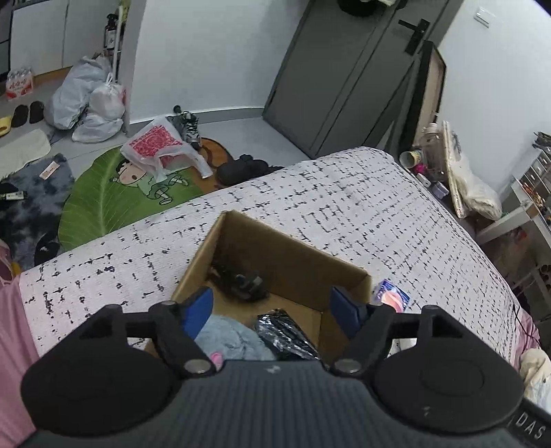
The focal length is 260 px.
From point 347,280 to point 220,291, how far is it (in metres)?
0.13

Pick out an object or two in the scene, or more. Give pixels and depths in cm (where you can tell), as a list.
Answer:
- open cardboard box [293, 252]: 24.0 cm
- light blue cloth [229, 339]
- green leaf rug [113, 199]: 81.3 cm
- black shiny packet [285, 333]
- dark door [344, 69]: 113.0 cm

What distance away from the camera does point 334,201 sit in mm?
448

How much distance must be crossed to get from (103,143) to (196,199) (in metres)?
1.00

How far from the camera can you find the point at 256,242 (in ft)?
0.80

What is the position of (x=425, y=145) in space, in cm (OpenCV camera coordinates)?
(58.1, -32.3, 81.7)

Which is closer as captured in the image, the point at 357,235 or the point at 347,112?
the point at 357,235

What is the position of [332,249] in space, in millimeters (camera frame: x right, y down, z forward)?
(90, 29, 377)

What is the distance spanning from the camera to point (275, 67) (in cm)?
136.5

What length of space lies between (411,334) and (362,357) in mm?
35

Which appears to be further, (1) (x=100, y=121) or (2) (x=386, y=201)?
(1) (x=100, y=121)

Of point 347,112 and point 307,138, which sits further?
point 307,138

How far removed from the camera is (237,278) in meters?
0.27

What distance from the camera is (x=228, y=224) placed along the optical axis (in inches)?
9.27

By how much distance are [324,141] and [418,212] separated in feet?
3.18

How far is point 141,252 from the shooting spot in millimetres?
258

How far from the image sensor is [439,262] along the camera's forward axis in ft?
1.49

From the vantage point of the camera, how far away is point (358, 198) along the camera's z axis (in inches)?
18.46
